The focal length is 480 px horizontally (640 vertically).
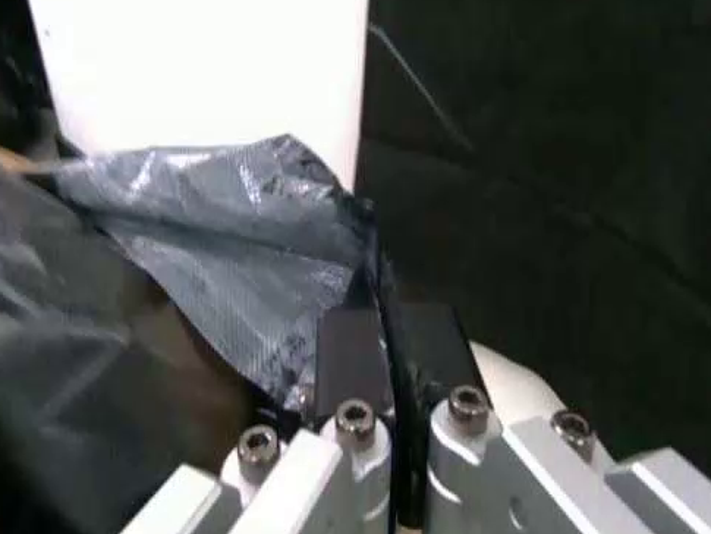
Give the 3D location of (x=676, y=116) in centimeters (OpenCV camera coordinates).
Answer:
(16.4, -5.8, 25.5)

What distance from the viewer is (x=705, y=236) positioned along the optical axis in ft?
0.87

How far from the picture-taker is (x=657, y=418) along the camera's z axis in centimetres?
31.6

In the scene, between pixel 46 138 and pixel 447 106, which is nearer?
pixel 447 106

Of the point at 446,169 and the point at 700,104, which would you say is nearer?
the point at 700,104

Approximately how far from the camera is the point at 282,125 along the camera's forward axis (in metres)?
0.48

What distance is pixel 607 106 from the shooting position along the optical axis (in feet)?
0.89

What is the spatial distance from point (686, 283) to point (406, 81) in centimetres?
19.1

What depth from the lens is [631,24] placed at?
253mm

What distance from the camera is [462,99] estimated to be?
0.32 metres

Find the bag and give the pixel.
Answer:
[229,239]

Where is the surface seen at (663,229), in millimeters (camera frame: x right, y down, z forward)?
(172, -15, 277)

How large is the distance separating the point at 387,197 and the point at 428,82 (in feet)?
0.25

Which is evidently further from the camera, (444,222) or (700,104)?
(444,222)

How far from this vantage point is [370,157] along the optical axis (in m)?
0.37

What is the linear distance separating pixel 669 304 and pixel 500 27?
0.16m

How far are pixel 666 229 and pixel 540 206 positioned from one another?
6.8cm

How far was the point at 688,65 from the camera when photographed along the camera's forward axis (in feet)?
0.80
